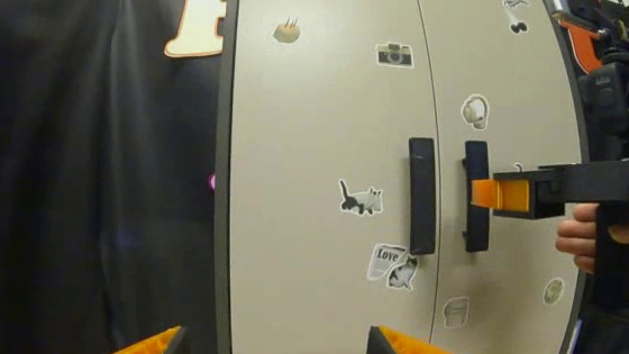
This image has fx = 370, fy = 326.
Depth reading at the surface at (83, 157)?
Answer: 714 mm
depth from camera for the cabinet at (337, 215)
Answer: 400 mm
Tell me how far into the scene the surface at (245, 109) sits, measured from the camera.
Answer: 399 mm
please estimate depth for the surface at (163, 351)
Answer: 119 mm
